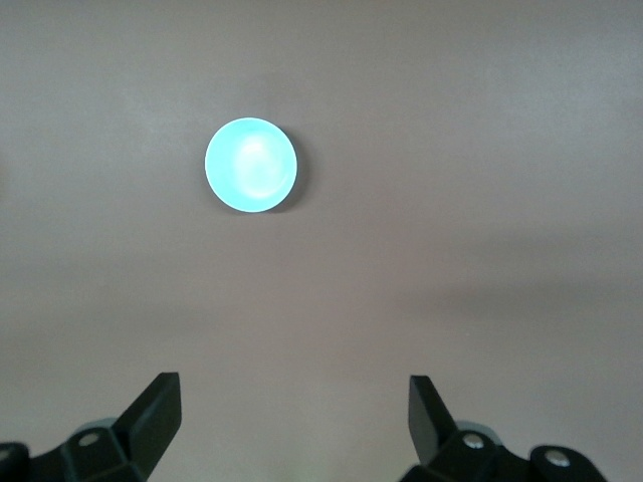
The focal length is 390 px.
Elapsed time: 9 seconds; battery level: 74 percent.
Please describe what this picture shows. A bright turquoise, round object rests on a plain greyish surface, with two black gripper fingers visible at the bottom corners.
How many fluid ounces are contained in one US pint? One US pint contains 16 US fluid ounces.
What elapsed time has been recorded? The recorded elapsed time is 9 seconds.
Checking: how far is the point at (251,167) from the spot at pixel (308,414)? 38.9 cm
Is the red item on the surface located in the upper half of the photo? There is an item in the upper half, but it is bright turquoise rather than red.
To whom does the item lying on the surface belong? Cannot be determined from the photo.
